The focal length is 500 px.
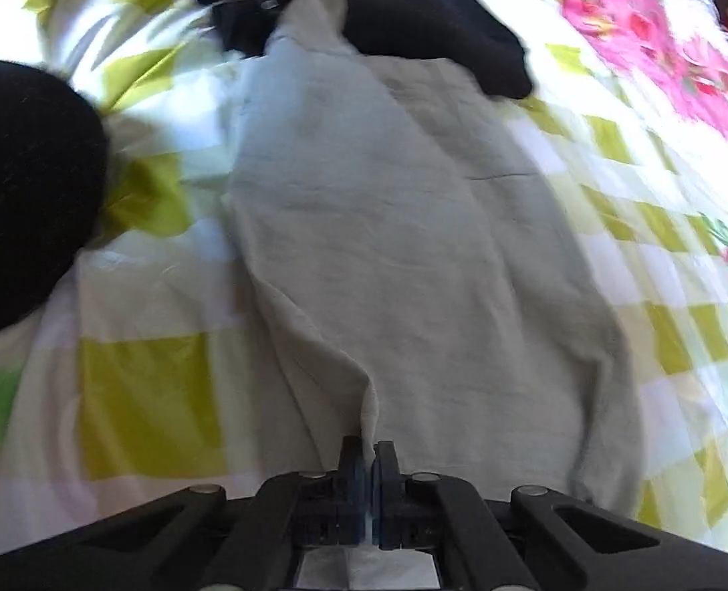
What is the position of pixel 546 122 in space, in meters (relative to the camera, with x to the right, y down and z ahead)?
(0.154, -0.149, 0.388)

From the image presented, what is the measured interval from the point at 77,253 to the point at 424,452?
0.166 metres

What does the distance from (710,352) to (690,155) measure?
0.420 m

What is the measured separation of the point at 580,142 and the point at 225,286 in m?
0.362

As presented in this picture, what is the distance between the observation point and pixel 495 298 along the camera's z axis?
0.645ft

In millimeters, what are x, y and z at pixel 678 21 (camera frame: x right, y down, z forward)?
(716, -651, 857)

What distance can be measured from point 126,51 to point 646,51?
2.678 feet

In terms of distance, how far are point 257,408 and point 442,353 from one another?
0.231 ft

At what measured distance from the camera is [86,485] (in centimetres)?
13.9

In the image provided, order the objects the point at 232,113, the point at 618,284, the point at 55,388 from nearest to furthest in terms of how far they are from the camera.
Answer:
the point at 55,388 < the point at 232,113 < the point at 618,284

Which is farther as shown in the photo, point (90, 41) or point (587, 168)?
point (587, 168)

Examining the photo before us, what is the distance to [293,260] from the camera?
0.176 metres

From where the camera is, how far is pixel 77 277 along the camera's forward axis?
0.185 meters

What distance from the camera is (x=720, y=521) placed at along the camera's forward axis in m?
0.246

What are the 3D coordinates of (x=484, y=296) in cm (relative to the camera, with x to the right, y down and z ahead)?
(4.7, 0.0, 19.3)

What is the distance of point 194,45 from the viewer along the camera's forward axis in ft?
0.911

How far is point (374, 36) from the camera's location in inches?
11.77

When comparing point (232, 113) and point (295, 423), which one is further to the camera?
point (232, 113)

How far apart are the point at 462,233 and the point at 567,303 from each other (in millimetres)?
76

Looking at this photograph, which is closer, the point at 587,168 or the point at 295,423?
the point at 295,423

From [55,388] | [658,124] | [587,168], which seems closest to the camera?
[55,388]

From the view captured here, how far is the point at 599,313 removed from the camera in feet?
0.759

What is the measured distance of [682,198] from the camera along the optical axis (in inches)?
18.73
